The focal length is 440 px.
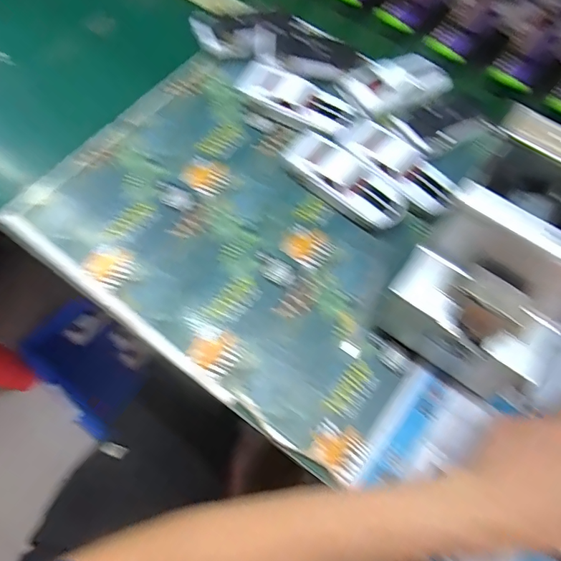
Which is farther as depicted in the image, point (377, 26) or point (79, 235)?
point (377, 26)

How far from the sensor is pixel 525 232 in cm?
31.1

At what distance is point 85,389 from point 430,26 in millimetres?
1055

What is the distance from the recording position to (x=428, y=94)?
534mm

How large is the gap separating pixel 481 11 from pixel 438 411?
54.0 cm

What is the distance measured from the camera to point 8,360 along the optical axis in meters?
1.05

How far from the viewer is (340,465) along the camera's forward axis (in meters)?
0.38

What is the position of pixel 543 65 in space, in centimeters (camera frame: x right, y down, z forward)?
(33.0, -27.0, 55.8)

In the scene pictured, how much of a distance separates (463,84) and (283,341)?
1.292ft

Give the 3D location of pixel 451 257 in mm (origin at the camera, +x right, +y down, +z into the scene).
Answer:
(140, -19, 364)

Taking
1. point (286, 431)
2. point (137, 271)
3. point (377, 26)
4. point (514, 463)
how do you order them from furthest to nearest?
point (377, 26) > point (137, 271) > point (286, 431) > point (514, 463)

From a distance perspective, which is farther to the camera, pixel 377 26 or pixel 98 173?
pixel 377 26

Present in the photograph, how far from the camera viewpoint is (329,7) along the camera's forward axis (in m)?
0.64

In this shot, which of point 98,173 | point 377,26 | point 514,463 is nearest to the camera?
point 514,463

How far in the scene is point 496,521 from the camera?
31.0 centimetres

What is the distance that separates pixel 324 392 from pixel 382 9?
19.98 inches

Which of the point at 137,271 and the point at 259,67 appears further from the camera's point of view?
the point at 259,67

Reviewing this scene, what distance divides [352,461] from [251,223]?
0.25m

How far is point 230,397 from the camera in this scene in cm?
39.9

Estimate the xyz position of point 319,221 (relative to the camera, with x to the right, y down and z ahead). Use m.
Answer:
(0.042, -0.064, 0.478)

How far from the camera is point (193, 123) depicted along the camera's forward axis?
535 millimetres

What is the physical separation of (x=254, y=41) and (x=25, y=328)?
884mm

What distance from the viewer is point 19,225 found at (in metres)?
0.46
